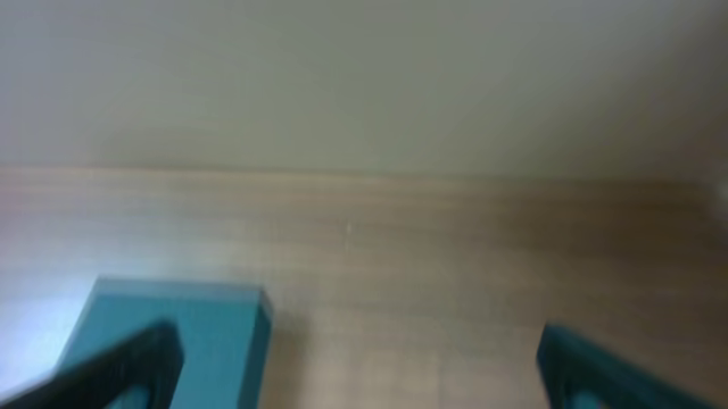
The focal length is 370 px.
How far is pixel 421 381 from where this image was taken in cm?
44.9

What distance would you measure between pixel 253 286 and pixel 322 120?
0.844 feet

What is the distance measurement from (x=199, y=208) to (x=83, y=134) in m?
0.215

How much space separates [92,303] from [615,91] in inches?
27.38

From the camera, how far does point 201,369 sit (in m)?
0.380

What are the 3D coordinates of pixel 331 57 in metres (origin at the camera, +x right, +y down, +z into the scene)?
(-0.036, -0.181, 0.457)

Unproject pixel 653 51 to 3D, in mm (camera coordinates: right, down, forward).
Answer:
(345, -179, 431)

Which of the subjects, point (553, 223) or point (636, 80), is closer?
point (636, 80)

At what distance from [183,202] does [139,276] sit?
133 mm

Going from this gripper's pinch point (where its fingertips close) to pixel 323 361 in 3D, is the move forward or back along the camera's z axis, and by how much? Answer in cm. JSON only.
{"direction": "forward", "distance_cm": 36.7}

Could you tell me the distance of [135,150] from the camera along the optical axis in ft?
1.979

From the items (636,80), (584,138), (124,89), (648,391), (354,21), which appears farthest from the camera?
(584,138)

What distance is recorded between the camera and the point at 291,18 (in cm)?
42.0

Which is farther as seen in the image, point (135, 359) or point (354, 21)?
point (354, 21)

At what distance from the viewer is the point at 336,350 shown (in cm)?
47.0

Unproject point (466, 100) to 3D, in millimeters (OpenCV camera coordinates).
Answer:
(144, -139, 500)

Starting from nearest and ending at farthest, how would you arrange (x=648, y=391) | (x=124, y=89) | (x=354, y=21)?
(x=648, y=391) → (x=354, y=21) → (x=124, y=89)

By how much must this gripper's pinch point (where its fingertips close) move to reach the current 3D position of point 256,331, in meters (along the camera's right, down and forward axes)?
(-0.118, 0.110, 0.322)

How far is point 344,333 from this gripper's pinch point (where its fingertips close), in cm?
41.1

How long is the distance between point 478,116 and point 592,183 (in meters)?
0.265

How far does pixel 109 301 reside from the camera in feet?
1.384

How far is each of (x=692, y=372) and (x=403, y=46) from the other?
1.761 feet

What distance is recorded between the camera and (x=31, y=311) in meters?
0.497

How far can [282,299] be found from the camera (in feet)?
1.668

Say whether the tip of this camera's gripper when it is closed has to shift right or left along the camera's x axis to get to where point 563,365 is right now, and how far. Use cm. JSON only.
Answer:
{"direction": "right", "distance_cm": 4.6}

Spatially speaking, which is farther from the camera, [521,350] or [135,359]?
[521,350]

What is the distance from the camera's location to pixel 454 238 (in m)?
0.563
